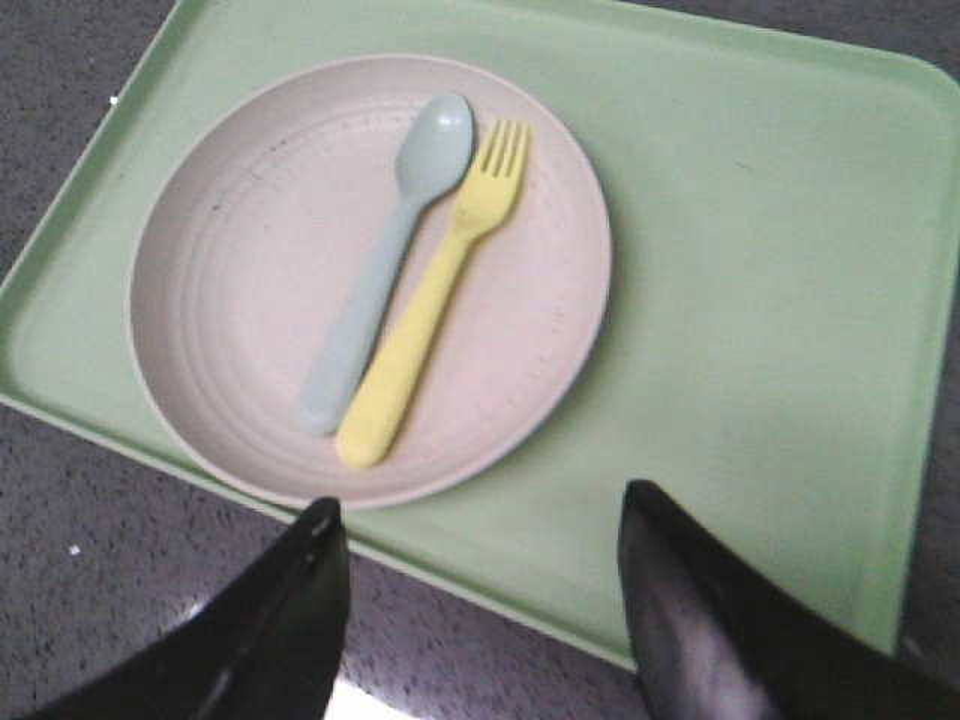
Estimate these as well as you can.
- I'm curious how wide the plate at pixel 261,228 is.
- 196 millimeters
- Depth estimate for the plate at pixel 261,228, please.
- 343 millimeters
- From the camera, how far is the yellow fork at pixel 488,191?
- 328 millimeters
